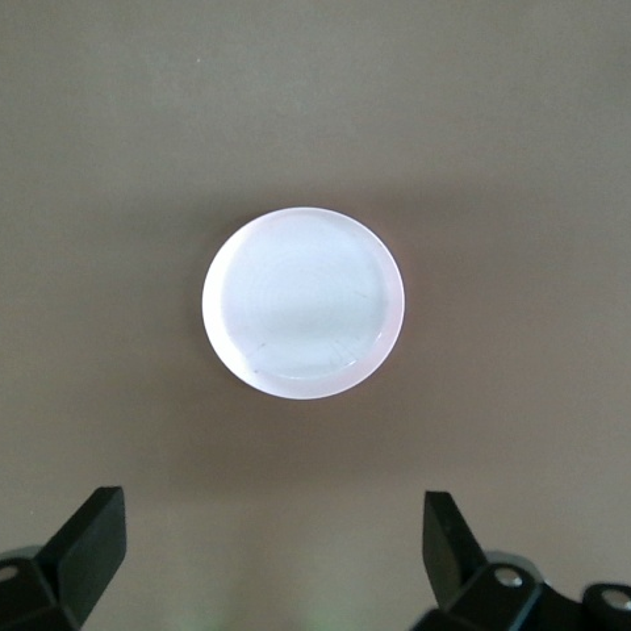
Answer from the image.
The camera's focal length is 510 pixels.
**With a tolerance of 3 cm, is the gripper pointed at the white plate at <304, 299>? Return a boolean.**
false

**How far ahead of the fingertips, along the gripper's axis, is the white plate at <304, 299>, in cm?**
approx. 32.4 cm

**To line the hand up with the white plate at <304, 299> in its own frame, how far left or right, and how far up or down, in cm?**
right by 0.6 cm / up by 4.0 cm

